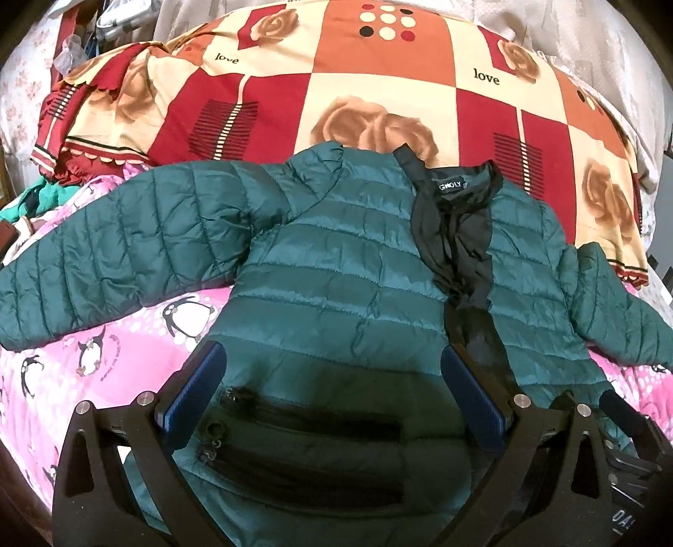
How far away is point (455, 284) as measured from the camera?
0.843 ft

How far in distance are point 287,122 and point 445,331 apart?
0.41m

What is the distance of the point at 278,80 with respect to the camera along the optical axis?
1.249 feet

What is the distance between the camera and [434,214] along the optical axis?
11.91 inches

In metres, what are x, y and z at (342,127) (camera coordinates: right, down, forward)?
(0.015, -0.246, 0.379)

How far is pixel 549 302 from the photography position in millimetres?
262

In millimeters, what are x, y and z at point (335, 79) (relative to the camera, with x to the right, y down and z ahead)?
(4, -351, 368)

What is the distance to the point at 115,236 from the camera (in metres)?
0.20

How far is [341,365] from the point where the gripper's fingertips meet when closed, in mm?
50

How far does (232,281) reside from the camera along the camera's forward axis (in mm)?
258

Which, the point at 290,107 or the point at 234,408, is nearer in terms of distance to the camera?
the point at 234,408

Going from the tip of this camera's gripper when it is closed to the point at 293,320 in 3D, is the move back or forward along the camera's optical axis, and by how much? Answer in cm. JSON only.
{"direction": "forward", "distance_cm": 6.7}

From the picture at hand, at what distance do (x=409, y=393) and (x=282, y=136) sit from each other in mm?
417

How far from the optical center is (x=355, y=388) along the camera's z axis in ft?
0.52

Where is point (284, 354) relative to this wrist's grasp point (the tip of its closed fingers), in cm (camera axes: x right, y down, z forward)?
(-3.4, 2.0, 4.2)

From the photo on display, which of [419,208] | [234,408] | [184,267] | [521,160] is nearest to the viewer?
[234,408]

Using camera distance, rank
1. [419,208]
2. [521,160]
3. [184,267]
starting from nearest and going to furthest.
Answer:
[184,267] → [419,208] → [521,160]

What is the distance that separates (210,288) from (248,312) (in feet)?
0.26

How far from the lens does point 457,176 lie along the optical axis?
0.34 m

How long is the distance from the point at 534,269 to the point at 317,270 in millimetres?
298

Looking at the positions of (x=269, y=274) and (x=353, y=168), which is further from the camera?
(x=353, y=168)

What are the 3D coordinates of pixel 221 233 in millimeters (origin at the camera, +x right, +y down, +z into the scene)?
(-111, -42, 238)

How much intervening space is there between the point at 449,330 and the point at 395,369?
69 mm

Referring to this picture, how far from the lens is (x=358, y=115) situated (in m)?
0.37

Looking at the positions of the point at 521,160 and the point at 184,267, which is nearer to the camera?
the point at 184,267

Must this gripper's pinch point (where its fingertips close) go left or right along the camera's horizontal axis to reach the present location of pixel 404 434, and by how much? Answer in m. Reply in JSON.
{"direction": "right", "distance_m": 0.042}

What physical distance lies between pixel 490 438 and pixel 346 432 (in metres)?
0.09
